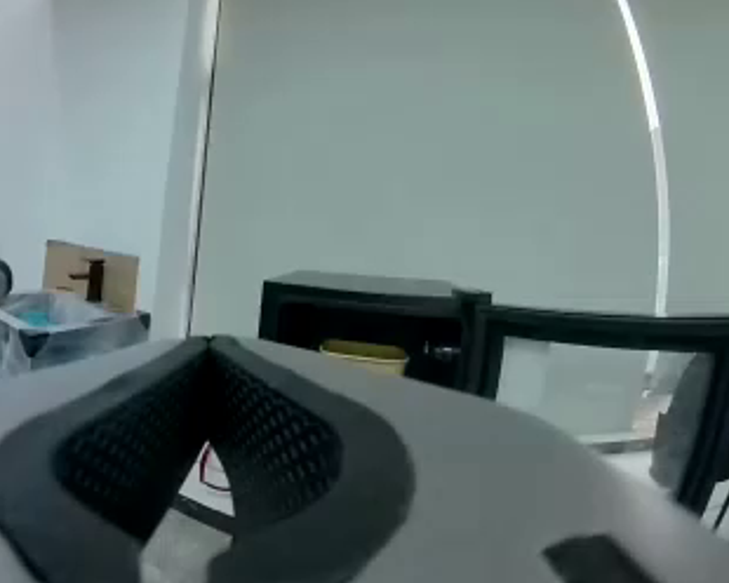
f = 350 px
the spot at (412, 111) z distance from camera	4.1 ft
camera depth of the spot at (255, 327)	4.6 ft
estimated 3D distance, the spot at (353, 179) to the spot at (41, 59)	6.4 ft
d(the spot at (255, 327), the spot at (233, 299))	0.5 ft
